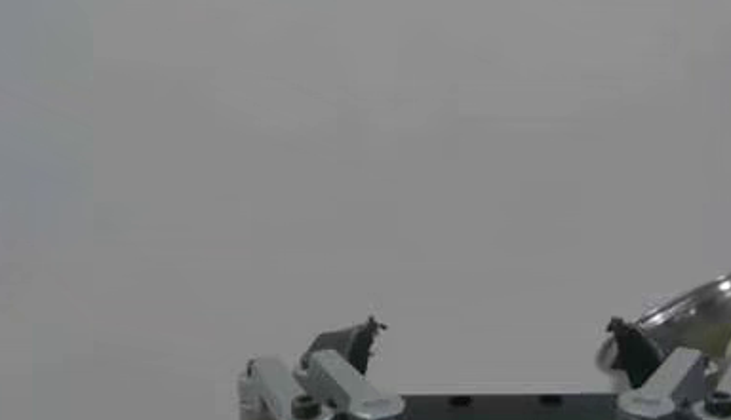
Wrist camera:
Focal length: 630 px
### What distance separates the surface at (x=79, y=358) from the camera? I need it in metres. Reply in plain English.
From where the picture was taken, the surface at (x=79, y=358) is about 0.703 m away.

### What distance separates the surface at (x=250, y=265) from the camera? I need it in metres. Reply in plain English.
From where the picture was taken, the surface at (x=250, y=265) is about 0.708 m away.

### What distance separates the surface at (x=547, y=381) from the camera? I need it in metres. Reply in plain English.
From where the picture was taken, the surface at (x=547, y=381) is about 0.687 m away.

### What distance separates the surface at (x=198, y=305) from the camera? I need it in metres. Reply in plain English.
From where the picture was taken, the surface at (x=198, y=305) is about 0.705 m away.

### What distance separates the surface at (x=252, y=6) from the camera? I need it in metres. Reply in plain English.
From where the picture was taken, the surface at (x=252, y=6) is about 0.741 m away.

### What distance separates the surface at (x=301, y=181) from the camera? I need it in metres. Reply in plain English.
From where the picture was taken, the surface at (x=301, y=181) is about 0.718 m away.

